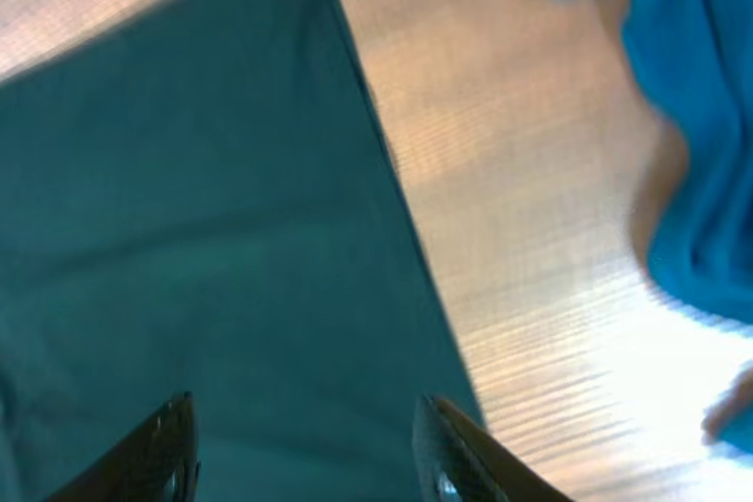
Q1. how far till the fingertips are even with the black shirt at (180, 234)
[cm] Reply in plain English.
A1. The black shirt at (180, 234) lies ahead of the gripper tips, along the gripper axis, by 25.2 cm.

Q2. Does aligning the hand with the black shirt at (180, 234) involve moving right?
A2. No

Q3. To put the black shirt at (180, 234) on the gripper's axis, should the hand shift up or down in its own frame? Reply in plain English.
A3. For pointing at the black shirt at (180, 234), the required vertical shift in the gripper's frame is down.

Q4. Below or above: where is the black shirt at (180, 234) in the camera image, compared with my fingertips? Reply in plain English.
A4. The black shirt at (180, 234) appears above the fingertips in the camera image.

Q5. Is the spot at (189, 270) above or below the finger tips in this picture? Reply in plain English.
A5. The spot at (189, 270) appears above the finger tips in the picture.

